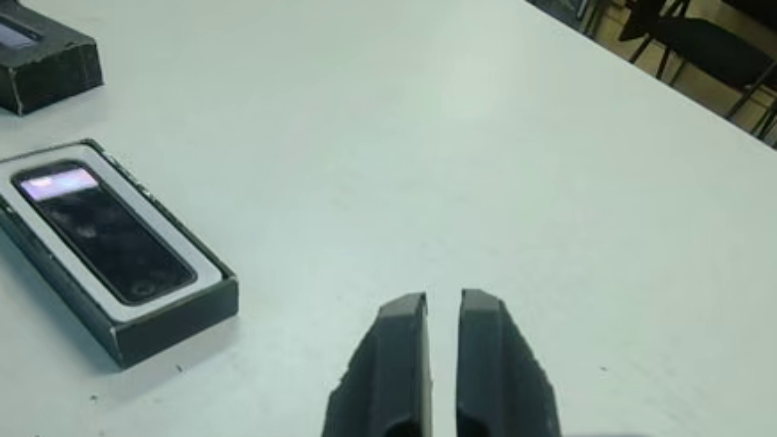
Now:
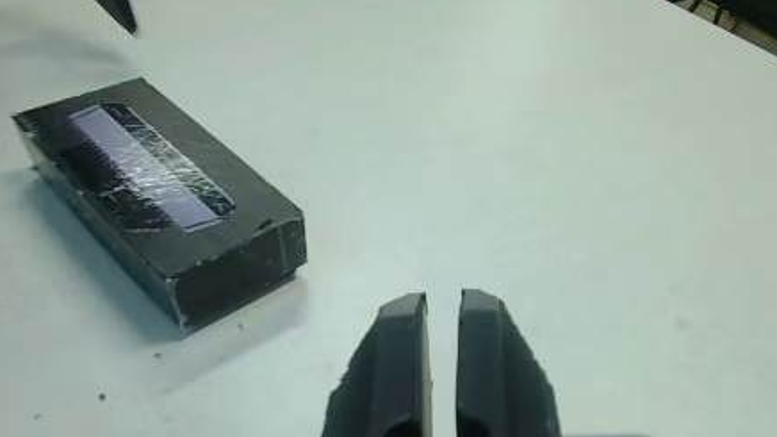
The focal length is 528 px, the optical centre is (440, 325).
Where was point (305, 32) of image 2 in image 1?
[260, 68]
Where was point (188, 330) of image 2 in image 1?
[127, 371]
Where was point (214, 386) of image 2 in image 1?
[152, 428]
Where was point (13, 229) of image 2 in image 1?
out of view
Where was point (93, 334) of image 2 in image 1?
[30, 374]
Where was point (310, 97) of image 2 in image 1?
[263, 134]
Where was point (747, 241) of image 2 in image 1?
[670, 288]
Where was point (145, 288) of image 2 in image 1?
[85, 328]
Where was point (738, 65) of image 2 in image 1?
[672, 116]
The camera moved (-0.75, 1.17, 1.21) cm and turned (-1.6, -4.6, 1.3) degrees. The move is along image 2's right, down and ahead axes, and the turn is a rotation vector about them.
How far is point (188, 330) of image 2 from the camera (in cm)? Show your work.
Same point in image 1: (127, 371)
Lens distortion: small
With the camera's turn undone = (127, 371) rotated by (1.6, 4.6, -1.3) degrees = (183, 361)
Disparity in y = 361 - 330 = 31 px
Pixels from centre = 361 - 325 = 36 px
Depth = (focal length · move down - pixels from centre · move ahead) / disparity = (528 · 1.17 - 36 · 1.21) / 31 = (617.76 - 43.56) / 31 = 574.2 / 31 = 18.5 cm
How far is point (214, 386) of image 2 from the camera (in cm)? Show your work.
Same point in image 1: (152, 428)
Lens distortion: small
With the camera's turn undone = (152, 428) rotated by (1.6, 4.6, -1.3) degrees = (208, 415)
Disparity in y = 415 - 386 = 29 px
Pixels from centre = 415 - 325 = 90 px
Depth = (focal length · move down - pixels from centre · move ahead) / disparity = (528 · 1.17 - 90 · 1.21) / 29 = (617.76 - 108.9) / 29 = 508.86 / 29 = 17.5 cm
